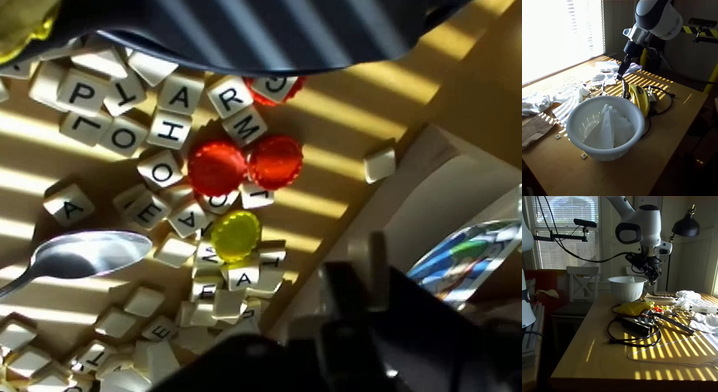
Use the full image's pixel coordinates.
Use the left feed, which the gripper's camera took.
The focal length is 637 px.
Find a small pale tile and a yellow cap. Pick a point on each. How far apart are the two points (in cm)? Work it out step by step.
Small pale tile: at (378, 269), depth ≈ 15.5 cm
Yellow cap: at (236, 236), depth ≈ 36.4 cm
Gap in the image plane ≈ 4.1 cm
Depth gap = 36.4 - 15.5 = 20.9 cm
Total distance = √(gap in the image plane² + depth gap²) = √(4.1² + 20.9²) = 21.3 cm
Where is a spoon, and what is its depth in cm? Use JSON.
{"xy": [84, 255], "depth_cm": 33.6}
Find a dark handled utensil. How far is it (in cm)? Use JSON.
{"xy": [268, 4], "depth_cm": 24.5}
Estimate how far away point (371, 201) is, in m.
0.394
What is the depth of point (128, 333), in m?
0.395
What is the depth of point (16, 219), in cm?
31.8
